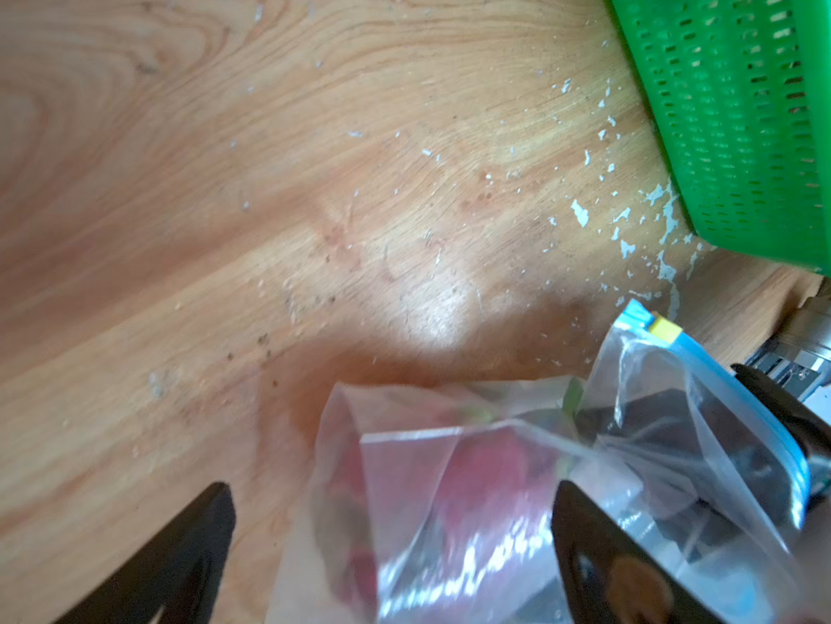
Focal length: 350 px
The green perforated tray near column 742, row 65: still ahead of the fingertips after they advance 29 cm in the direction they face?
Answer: No.
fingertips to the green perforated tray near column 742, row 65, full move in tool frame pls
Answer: Go 174 mm right, 106 mm up and 142 mm forward.
